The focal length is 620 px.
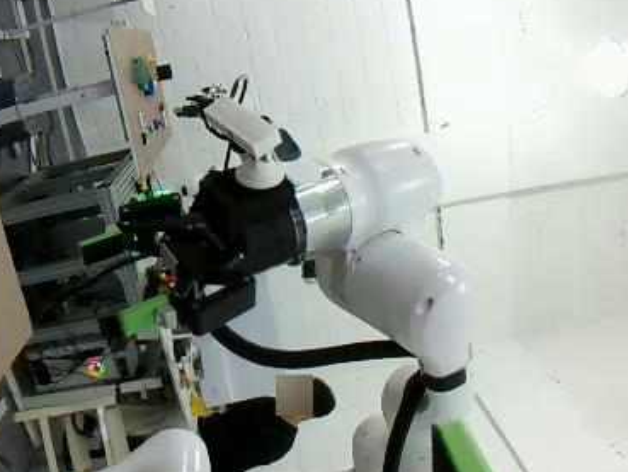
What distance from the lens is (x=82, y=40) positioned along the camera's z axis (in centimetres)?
352.1

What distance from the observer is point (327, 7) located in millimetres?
3900

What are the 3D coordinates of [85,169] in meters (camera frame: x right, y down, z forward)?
(-1.046, -0.319, 2.715)

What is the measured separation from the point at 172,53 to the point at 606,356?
3762 mm

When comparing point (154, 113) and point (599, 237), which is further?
point (599, 237)

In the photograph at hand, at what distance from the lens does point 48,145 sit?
11.530 ft

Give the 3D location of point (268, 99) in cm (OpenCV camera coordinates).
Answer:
(-29.6, -91.6, 407.8)

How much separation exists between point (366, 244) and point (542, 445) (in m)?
3.487

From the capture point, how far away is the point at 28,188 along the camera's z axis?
266.6 centimetres

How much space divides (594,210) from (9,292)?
14.696 feet

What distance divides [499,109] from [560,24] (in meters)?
0.788

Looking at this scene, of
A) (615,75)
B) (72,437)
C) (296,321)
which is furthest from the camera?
(296,321)

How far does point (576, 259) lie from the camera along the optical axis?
4.602 metres

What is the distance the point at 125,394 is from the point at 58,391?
335 millimetres

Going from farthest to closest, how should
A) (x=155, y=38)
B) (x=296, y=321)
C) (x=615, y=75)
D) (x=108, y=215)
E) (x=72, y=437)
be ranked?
(x=296, y=321), (x=155, y=38), (x=615, y=75), (x=72, y=437), (x=108, y=215)

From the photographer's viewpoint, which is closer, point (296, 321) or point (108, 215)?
point (108, 215)

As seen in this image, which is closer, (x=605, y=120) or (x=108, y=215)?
(x=108, y=215)

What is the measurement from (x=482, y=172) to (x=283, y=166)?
407.1 cm

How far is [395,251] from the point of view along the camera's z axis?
1.827ft

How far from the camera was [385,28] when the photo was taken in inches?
156.36

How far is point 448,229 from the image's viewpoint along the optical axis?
14.700ft

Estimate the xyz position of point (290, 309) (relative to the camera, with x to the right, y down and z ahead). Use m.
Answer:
(-0.157, 0.491, 4.141)

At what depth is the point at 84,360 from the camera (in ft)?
8.758
